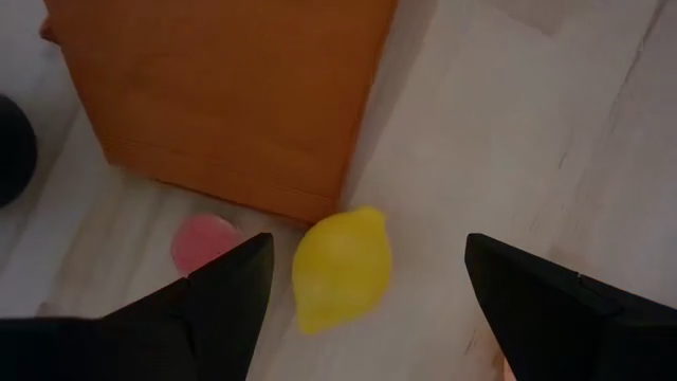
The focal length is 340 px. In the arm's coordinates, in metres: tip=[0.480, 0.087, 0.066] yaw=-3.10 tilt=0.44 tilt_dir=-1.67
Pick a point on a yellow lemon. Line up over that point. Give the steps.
Yellow lemon: pixel (342, 269)
Where the gripper would land: (361, 247)
Gap right in the picture ≈ -0.008 m
Gap up in the picture ≈ -0.009 m
Picture right, in the arm's axes = (cos(yaw), sin(yaw)) = (cos(-3.10), sin(-3.10)) = (-0.999, -0.042)
Picture up, in the arm's axes = (-sin(yaw), cos(yaw)) = (0.042, -0.999)
Move = gap right × picture right + gap up × picture up = -0.008 × (-0.999, -0.042) + (-0.009) × (0.042, -0.999) = (0.008, 0.009) m
New position = tip + move = (0.480, 0.087) + (0.008, 0.009) = (0.488, 0.096) m
Length of the move = √(0.008² + 0.009²) = 0.012 m
Lined up already (within 0.02 m)? 0.012 < 0.02, so yes
